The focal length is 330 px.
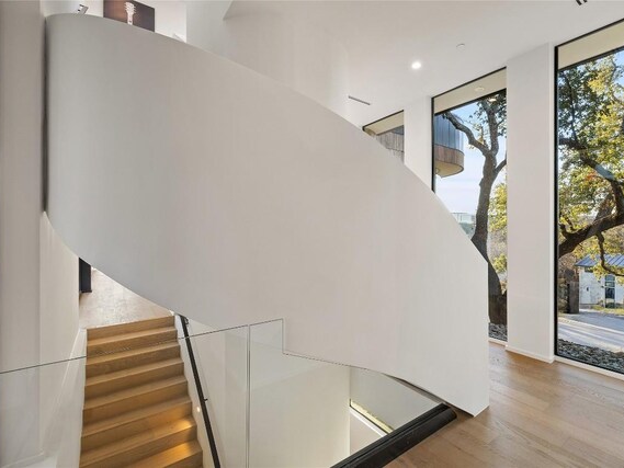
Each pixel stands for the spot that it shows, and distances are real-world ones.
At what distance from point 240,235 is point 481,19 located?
3366mm

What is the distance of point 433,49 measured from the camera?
382cm

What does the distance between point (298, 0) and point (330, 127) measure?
1719mm

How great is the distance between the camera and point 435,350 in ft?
7.89

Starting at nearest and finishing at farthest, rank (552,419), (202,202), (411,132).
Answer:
(202,202) < (552,419) < (411,132)

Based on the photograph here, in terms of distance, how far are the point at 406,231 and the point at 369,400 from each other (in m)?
2.10

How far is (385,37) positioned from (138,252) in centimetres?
333

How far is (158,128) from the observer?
5.63 ft

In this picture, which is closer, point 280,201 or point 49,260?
point 280,201

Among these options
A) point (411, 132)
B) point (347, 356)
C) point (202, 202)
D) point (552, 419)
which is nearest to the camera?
point (202, 202)

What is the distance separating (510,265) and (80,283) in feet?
22.6

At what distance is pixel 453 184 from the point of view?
199 inches

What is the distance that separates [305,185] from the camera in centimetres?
192

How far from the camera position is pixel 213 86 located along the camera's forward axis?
5.82ft

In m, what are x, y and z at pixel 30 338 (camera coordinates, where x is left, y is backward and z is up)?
(1.51, -1.84, -0.56)

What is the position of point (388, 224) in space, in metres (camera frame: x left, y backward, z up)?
(-0.51, -2.15, 0.06)

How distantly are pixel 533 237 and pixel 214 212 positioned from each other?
373 cm

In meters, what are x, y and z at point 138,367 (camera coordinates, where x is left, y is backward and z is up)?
(1.42, -2.77, -1.10)

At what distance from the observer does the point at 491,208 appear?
14.8 ft

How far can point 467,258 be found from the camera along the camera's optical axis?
2.63 m

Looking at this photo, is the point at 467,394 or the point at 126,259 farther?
the point at 467,394

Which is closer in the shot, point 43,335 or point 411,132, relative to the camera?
point 43,335

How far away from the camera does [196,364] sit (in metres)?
2.62
